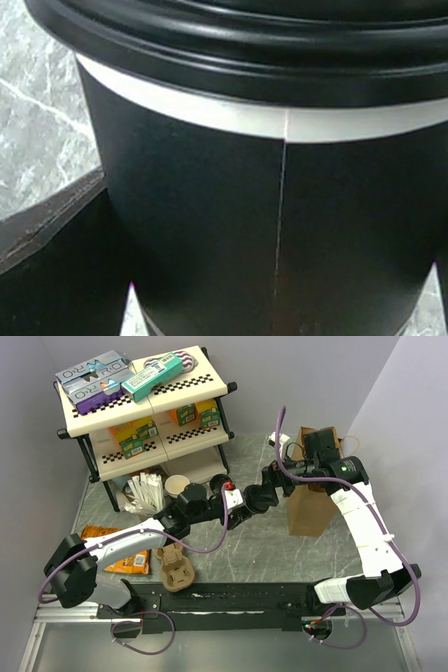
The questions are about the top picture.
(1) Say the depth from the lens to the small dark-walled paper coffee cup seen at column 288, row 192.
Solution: Approx. 8.8 cm.
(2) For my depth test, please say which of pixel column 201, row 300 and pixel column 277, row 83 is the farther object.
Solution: Pixel column 201, row 300.
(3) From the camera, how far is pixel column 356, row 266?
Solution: Approx. 10.2 cm.
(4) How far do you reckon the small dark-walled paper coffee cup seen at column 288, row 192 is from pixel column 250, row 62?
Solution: Approx. 2.3 cm.
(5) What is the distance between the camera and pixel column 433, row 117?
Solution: Approx. 8.3 cm.
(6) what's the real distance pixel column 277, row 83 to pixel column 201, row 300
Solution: Approx. 5.5 cm.
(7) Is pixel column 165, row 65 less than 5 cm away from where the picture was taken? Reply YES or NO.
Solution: NO.
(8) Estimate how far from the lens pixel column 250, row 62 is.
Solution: Approx. 7.2 cm.
